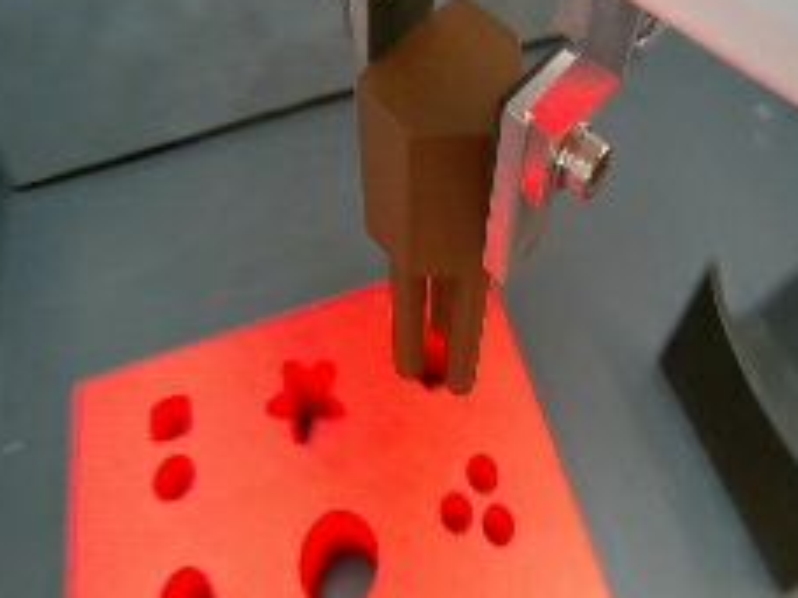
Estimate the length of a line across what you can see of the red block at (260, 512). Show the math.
Actual size ≈ 23.8 cm
Endpoints: (71, 512), (575, 512)
Size in pixels = 575 − 71 = 504 px
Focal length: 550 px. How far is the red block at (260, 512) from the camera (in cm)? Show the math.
Distance from the camera = focal length × actual size ÷ size in pixels = 550 × 23.8 ÷ 504 = 26.0 cm
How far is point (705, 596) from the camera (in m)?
0.291
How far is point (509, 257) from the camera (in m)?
0.127
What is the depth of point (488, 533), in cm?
27.6
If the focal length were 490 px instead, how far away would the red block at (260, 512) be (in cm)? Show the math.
Distance from the camera = focal length × actual size ÷ size in pixels = 490 × 23.8 ÷ 504 = 23.1 cm
